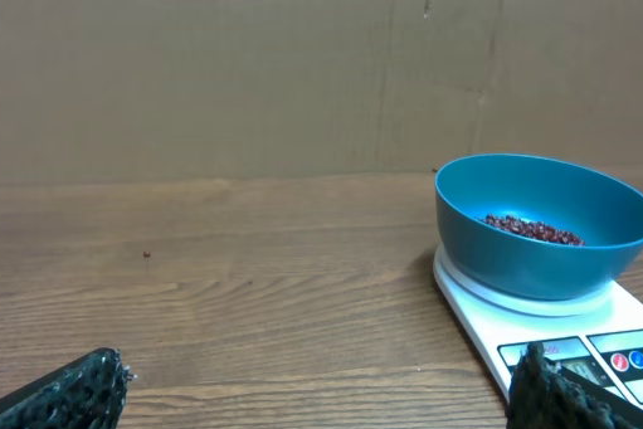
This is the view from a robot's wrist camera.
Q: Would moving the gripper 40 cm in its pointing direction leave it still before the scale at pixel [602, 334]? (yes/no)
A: no
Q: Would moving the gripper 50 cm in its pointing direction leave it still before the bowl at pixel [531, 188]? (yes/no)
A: no
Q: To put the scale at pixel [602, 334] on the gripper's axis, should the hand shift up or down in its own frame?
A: It's down.
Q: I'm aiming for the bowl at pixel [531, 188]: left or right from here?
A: I'd say right.
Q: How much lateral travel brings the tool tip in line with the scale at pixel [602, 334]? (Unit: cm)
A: From here, 21.0 cm to the right.
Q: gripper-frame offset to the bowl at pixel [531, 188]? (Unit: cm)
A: Move 20.5 cm to the right, 7.1 cm down and 31.0 cm forward.
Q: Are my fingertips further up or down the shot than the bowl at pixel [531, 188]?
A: In the shot, the fingertips appear further down.
